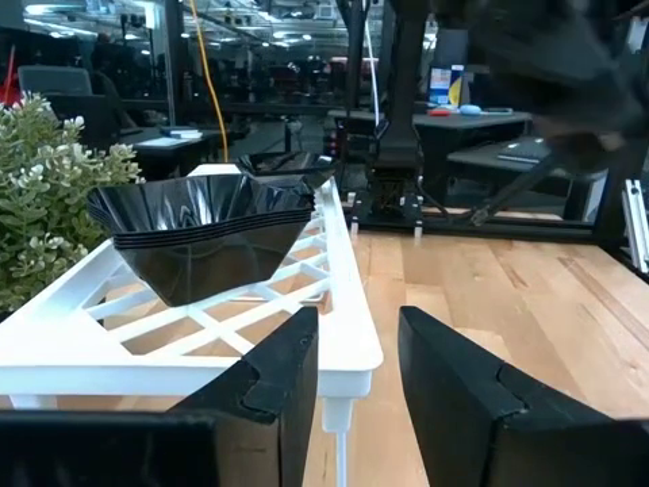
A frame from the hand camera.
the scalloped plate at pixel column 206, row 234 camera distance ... 0.174 meters
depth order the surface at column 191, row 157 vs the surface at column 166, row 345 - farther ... the surface at column 191, row 157
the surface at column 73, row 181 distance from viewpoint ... 0.279 meters
